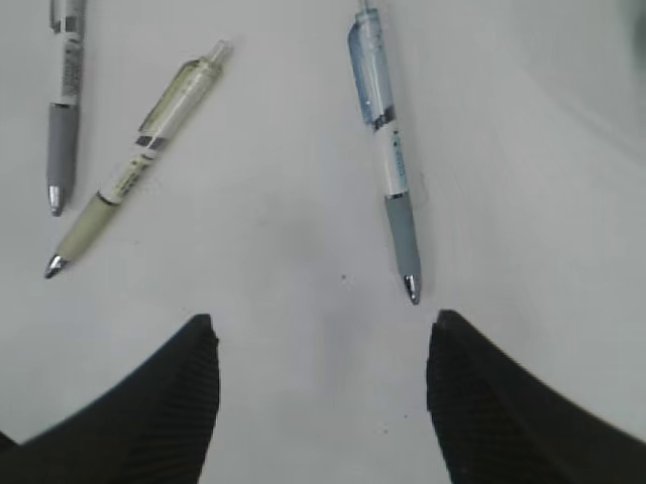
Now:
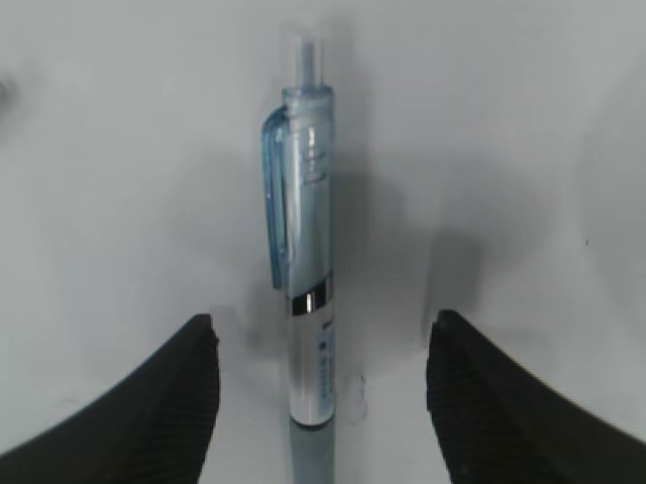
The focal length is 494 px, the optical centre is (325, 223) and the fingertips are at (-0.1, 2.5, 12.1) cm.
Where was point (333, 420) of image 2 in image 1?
[408, 193]
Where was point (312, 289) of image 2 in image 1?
[384, 112]
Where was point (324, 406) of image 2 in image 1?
[401, 182]
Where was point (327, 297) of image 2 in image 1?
[393, 117]
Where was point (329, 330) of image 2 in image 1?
[398, 135]
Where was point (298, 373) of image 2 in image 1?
[383, 166]
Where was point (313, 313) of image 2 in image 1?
[387, 125]
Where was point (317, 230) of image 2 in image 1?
[380, 76]
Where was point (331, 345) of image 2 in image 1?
[400, 144]
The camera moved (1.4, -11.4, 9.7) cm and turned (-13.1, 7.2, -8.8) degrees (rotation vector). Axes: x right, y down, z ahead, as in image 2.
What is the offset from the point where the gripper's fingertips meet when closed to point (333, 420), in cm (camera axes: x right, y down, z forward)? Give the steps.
Same point in image 1: (408, 193)
Lens distortion: small
Without the rotation = (408, 193) rotated by (13.1, -7.2, 8.8) degrees = (360, 86)
Disparity in y = 86 - 420 = -334 px
Pixels from centre = 86 - 223 = -137 px
Depth = (focal length * move down - pixels from centre * move ahead) / disparity = (494 * (-11.4) - (-137) * 9.7) / (-334) = (-5631.6 - (-1328.9)) / (-334) = -4302.7 / (-334) = 12.9 cm
Right of the camera = (x - centre x) * depth / focal length = (333 - 325) * 12.9 / 494 = 0.2 cm
Down from the camera = (y - centre y) * depth / focal length = (420 - 223) * 12.9 / 494 = 5.1 cm
From the fingertips = (right, down, depth) - fingertips = (0.2, 5.1, 12.9) - (-0.1, 2.5, 12.1) = (0.3, 2.6, 0.8) cm
Between the fingers? no
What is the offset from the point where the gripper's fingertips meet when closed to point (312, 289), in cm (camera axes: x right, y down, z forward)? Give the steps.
Same point in image 1: (384, 112)
Lens distortion: small
Without the rotation = (384, 112) rotated by (13.1, -7.2, 8.8) degrees = (350, -7)
Disparity in y = -7 - 289 = -296 px
Pixels from centre = -7 - 223 = -230 px
Depth = (focal length * move down - pixels from centre * move ahead) / disparity = (494 * (-11.4) - (-230) * 9.7) / (-296) = (-5631.6 - (-2231)) / (-296) = -3400.6 / (-296) = 11.5 cm
Right of the camera = (x - centre x) * depth / focal length = (312 - 325) * 11.5 / 494 = -0.3 cm
Down from the camera = (y - centre y) * depth / focal length = (289 - 223) * 11.5 / 494 = 1.5 cm
From the fingertips = (right, down, depth) - fingertips = (-0.3, 1.5, 11.5) - (-0.1, 2.5, 12.1) = (-0.2, -1.0, -0.6) cm
Between the fingers? maybe
